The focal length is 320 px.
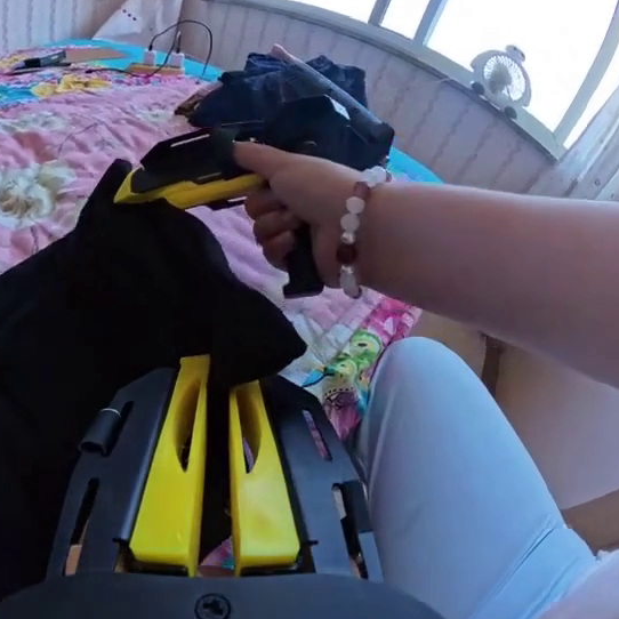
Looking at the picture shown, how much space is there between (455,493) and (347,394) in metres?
0.14

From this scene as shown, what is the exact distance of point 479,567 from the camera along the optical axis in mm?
185

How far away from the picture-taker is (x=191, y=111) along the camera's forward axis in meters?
0.56

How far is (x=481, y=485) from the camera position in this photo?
23.7 centimetres

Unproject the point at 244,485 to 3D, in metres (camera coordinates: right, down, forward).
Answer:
(-0.014, 0.042, 0.068)

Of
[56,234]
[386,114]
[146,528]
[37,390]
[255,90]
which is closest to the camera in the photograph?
[146,528]

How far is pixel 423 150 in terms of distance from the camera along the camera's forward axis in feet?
4.41

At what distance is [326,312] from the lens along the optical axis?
0.34 meters

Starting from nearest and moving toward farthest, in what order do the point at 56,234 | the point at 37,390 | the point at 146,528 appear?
the point at 146,528
the point at 37,390
the point at 56,234

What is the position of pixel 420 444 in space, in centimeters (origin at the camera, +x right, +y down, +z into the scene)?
(11.0, 12.2, 28.3)

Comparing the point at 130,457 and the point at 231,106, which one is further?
the point at 231,106

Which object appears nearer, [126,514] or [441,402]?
[126,514]

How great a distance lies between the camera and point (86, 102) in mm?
500

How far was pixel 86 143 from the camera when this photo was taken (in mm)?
386

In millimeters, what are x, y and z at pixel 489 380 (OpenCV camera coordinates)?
(878, 303, 1433)

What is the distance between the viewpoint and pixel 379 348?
0.37 metres

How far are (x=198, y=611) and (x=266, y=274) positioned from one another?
314 mm

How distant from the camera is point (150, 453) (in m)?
0.07

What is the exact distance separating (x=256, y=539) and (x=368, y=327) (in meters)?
0.33

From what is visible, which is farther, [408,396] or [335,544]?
[408,396]

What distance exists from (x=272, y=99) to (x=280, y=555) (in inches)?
25.37

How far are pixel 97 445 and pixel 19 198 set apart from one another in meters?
0.40
